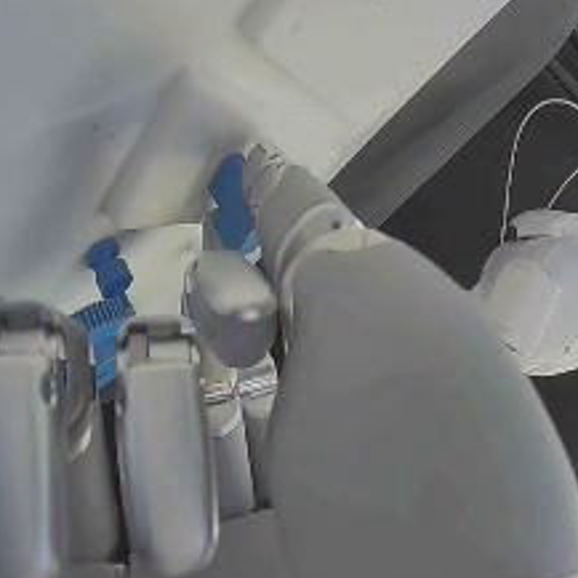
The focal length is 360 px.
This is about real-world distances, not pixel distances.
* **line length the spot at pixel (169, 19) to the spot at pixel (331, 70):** 3 inches
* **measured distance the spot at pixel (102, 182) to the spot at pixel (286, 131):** 3 inches
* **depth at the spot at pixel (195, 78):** 4 inches
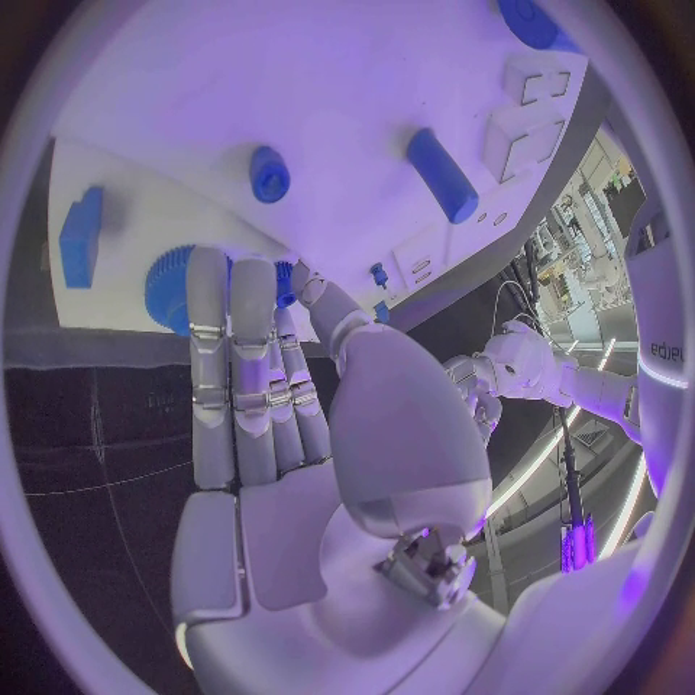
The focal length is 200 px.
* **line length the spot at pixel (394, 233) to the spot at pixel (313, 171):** 4 inches
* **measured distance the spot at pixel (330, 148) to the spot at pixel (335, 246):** 3 inches
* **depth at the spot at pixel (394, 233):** 6 inches
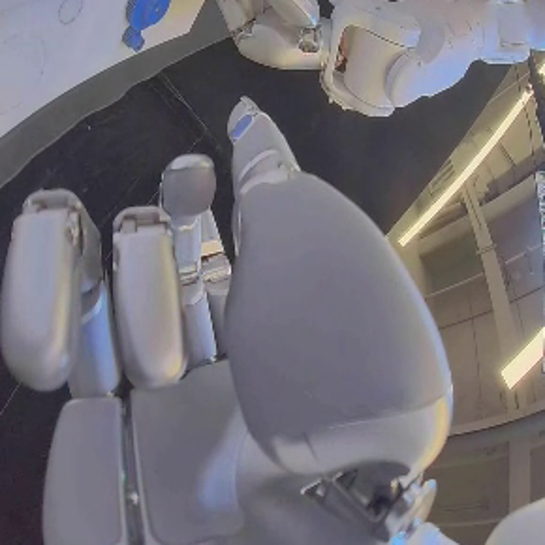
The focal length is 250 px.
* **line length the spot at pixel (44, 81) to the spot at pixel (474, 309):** 126 inches
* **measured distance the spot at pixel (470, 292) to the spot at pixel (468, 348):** 19 inches
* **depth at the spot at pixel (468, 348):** 88 inches
